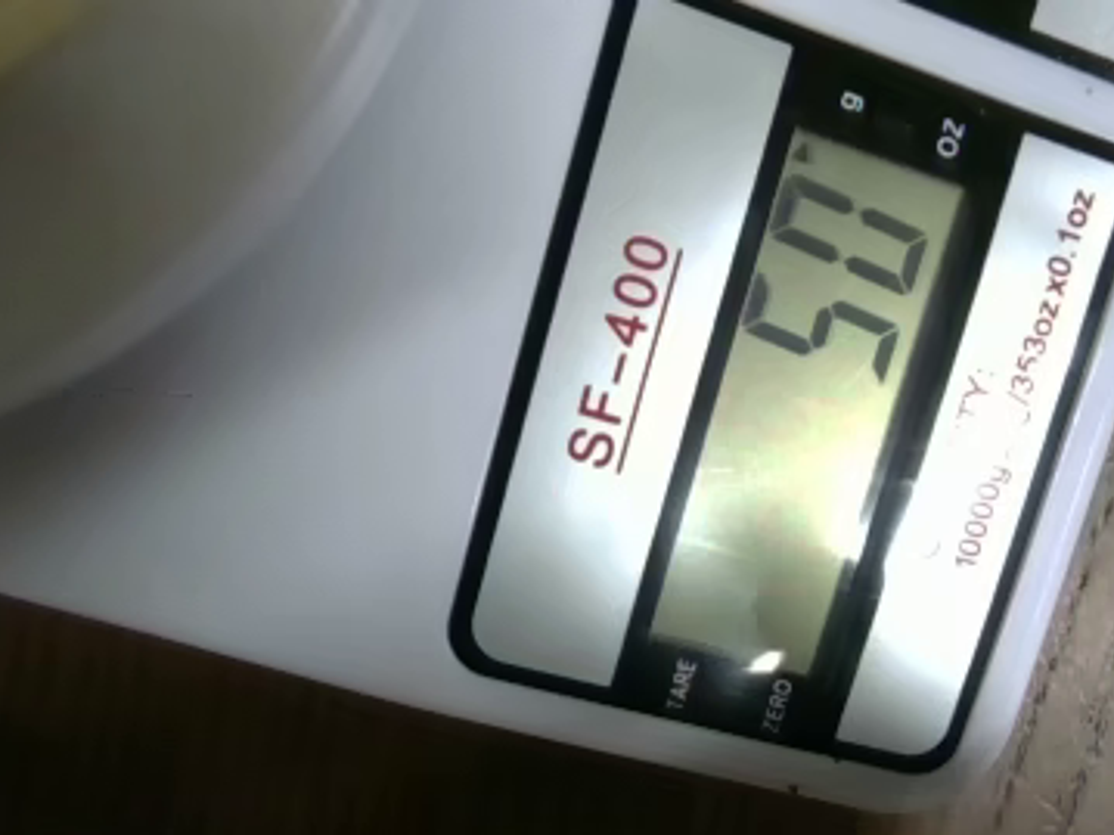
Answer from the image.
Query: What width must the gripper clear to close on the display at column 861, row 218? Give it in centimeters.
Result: Roughly 1.8 centimeters
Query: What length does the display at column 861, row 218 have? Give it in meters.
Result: Roughly 0.052 meters
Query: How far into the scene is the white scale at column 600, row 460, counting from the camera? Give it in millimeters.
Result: Roughly 99 millimeters
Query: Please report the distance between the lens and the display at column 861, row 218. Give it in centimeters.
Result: Roughly 9.9 centimeters
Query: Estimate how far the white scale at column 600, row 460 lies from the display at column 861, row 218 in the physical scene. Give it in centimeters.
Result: Roughly 3.5 centimeters
